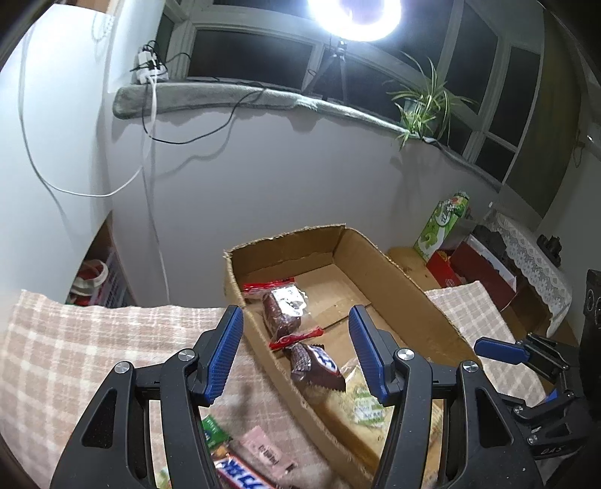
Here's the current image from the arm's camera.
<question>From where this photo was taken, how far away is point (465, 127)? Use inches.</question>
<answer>54.6</answer>
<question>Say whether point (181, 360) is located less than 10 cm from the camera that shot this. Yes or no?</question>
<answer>Yes</answer>
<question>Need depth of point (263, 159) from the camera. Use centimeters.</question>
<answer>53.2</answer>
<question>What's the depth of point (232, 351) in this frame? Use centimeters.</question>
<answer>9.4</answer>
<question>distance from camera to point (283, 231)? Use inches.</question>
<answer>27.1</answer>
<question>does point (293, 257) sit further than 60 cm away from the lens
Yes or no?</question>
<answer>No</answer>
